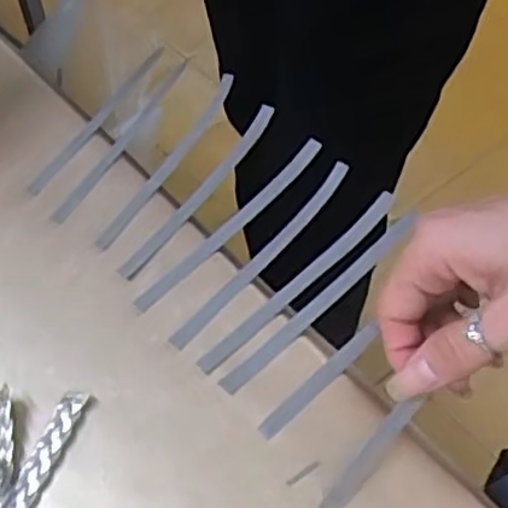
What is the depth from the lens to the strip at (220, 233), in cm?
40.0
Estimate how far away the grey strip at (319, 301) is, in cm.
36.7
